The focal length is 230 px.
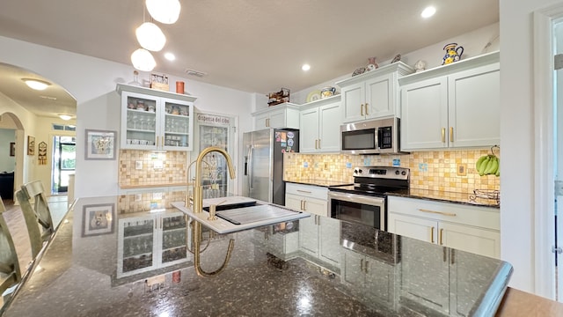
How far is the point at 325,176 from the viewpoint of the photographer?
3893 mm

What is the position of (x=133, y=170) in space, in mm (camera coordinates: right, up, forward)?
(-2166, -174, 3416)

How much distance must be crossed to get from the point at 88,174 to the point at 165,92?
1.48 m

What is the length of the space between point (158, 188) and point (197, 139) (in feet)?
3.45

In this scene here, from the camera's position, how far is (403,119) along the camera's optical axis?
2.57m

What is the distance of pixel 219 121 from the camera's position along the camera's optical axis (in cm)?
426

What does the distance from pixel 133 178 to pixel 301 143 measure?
2.61 meters

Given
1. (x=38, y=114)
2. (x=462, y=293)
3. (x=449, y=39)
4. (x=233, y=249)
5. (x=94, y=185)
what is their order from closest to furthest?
(x=462, y=293) < (x=233, y=249) < (x=449, y=39) < (x=94, y=185) < (x=38, y=114)

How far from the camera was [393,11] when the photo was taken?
6.82 feet

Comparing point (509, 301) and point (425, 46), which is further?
point (425, 46)

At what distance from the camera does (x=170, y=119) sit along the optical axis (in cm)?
351

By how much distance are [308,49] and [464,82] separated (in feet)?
5.33

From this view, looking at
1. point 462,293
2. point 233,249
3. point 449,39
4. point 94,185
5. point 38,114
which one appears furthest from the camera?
point 38,114

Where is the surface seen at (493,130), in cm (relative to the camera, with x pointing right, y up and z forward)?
(179, 23, 197)

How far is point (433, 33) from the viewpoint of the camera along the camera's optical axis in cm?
241

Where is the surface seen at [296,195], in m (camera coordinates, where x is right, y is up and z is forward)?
(0.22, -0.56, 3.62)

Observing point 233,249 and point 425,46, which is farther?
point 425,46

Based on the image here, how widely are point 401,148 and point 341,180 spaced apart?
1.18 meters

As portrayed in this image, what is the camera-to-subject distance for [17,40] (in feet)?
8.77

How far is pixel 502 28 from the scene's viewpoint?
5.00 feet

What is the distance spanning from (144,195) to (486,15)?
338cm

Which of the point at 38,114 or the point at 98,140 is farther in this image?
the point at 38,114

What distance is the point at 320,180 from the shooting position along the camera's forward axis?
3.94 metres
